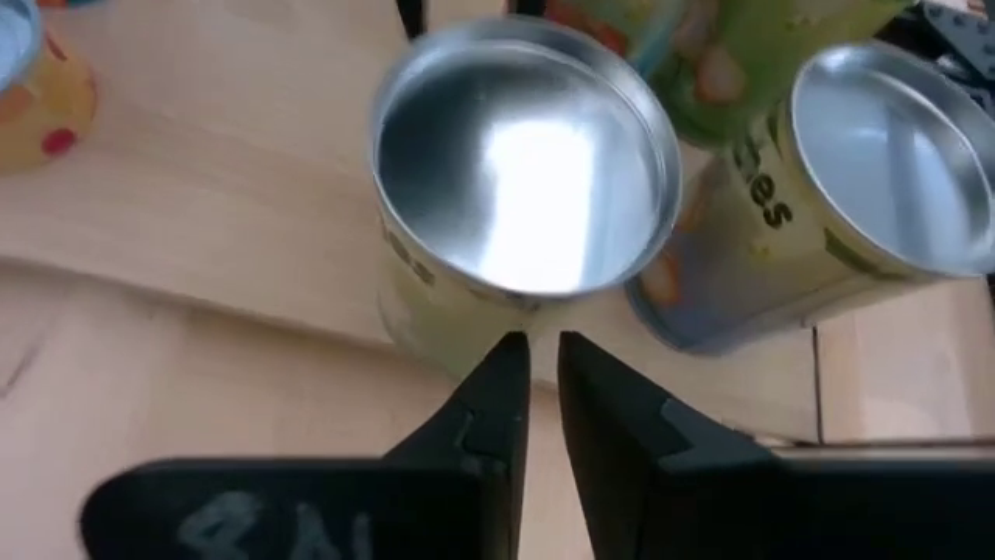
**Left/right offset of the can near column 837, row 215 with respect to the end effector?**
right 70 mm

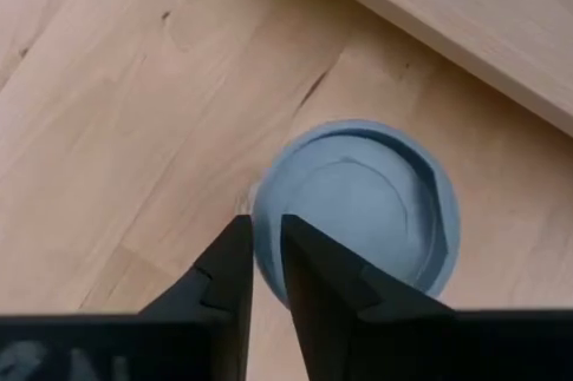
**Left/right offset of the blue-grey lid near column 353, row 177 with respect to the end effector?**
right 27 mm

